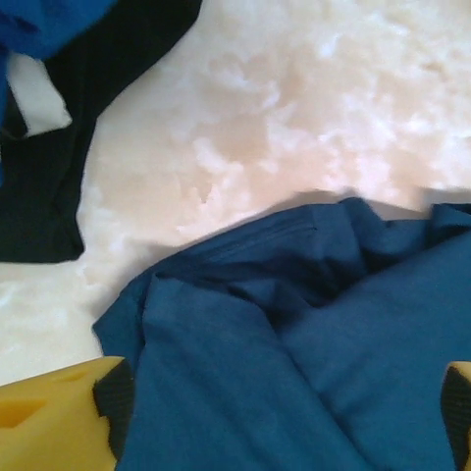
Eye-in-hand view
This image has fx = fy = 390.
<question>what's the forward distance to the navy cloth at pixel column 288, row 343 from the fingertips along the tool axis
Measure in mm.</question>
<answer>101</answer>
<question>In the wrist view, how should the gripper be shifted to sit in line with the blue cloth at pixel column 33, row 28, in mm?</question>
<answer>97 left / 80 up</answer>
<question>how far ahead of the gripper tips is the blue cloth at pixel column 33, row 28 along its axis
Measure in mm.</question>
<answer>95</answer>
<question>Is the closest approach of the TCP's axis to the navy cloth at pixel column 288, row 343 within 40 mm? Write 1 for yes and 0 for no.</question>
<answer>0</answer>
